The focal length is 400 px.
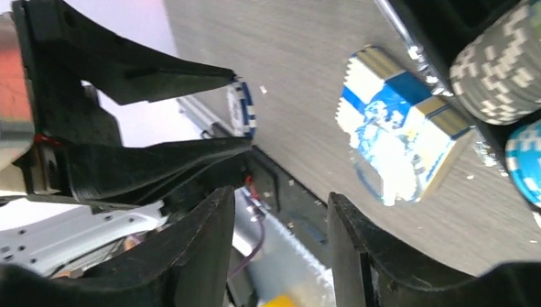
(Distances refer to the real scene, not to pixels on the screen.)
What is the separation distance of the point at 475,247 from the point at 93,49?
262 millimetres

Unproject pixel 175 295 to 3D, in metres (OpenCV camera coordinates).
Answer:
(-0.016, 0.024, 0.069)

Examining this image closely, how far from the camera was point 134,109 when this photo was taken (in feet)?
2.652

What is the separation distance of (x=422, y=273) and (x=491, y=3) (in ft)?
0.545

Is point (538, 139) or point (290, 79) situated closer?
point (538, 139)

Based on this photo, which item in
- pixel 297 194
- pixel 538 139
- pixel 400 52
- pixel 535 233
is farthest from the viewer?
pixel 297 194

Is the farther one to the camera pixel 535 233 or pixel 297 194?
pixel 297 194

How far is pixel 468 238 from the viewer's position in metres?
0.267

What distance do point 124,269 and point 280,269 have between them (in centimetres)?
63.0

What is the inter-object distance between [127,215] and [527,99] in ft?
1.486

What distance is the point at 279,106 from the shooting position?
0.442m

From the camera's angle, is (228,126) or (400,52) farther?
(228,126)

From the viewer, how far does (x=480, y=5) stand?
184 millimetres

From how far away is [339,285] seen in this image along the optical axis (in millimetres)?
103

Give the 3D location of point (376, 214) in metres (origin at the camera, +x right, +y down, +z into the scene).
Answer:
(0.097, 0.056, 0.357)

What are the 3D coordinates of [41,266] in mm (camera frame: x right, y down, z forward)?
(-249, 122, 439)

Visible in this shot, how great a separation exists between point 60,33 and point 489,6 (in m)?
0.193

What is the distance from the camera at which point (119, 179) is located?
0.177 metres

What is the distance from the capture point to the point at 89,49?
0.596 ft

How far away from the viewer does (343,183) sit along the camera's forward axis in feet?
1.264

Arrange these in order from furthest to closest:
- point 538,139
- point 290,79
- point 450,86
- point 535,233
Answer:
point 290,79, point 535,233, point 450,86, point 538,139

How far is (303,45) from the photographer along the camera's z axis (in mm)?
352

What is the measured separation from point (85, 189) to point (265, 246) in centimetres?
56.1
